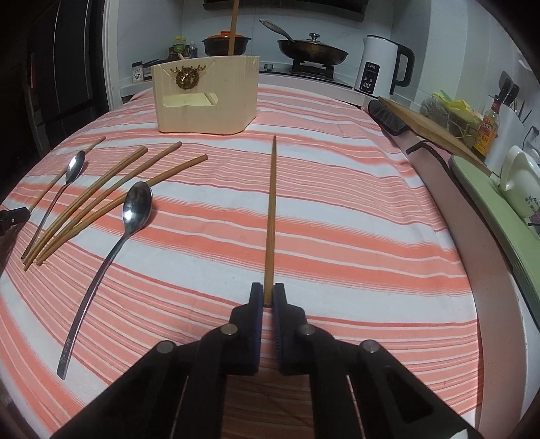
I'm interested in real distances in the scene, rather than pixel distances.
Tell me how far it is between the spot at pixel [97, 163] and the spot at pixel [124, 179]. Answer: 11.3 cm.
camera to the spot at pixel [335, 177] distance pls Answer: 22.1 cm.
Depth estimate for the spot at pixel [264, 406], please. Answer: 8.1 cm.
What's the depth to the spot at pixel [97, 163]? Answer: 22.7 cm.
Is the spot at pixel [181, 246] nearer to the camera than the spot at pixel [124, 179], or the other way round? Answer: The spot at pixel [181, 246].
